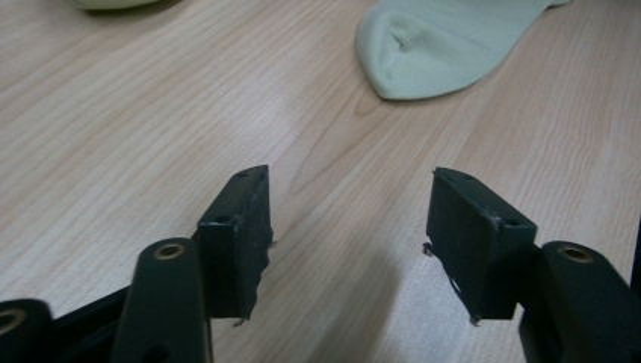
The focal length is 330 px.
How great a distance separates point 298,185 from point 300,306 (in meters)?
0.04

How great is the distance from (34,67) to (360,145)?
147 mm

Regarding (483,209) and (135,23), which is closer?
(483,209)

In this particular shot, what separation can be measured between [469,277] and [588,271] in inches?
0.92

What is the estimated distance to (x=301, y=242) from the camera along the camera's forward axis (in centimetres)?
11.8

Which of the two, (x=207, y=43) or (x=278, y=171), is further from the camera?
(x=207, y=43)

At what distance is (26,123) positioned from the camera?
129 millimetres

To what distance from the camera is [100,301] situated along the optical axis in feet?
0.21

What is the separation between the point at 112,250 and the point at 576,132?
0.683 ft

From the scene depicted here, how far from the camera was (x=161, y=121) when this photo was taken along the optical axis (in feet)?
0.45

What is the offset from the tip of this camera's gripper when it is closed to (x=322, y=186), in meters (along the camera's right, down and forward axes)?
(-0.009, -0.006, 0.016)

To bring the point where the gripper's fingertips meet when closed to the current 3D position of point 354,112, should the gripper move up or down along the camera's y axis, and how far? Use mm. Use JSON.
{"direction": "up", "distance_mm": 39}

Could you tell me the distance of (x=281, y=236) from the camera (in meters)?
0.12

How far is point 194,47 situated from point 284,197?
0.303 feet

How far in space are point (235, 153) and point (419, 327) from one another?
3.66 inches

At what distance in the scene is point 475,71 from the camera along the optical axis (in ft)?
0.55

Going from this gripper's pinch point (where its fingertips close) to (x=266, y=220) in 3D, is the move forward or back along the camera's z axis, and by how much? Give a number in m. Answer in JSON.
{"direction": "back", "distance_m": 0.018}

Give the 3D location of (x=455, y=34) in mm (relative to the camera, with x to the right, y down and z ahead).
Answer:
(74, -81, 179)

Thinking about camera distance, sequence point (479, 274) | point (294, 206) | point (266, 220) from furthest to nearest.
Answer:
1. point (294, 206)
2. point (266, 220)
3. point (479, 274)

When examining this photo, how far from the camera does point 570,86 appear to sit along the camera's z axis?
0.581 ft

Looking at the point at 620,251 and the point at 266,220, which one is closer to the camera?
the point at 266,220

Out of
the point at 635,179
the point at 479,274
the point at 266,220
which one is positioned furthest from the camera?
the point at 635,179

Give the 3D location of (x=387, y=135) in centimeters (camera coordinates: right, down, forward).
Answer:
(3.0, -2.1, 14.6)

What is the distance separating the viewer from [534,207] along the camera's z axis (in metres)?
0.14

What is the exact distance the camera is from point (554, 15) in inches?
8.26

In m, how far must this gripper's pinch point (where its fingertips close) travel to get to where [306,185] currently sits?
0.02

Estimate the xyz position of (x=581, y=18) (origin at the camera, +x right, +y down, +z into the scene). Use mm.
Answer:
(169, -106, 212)
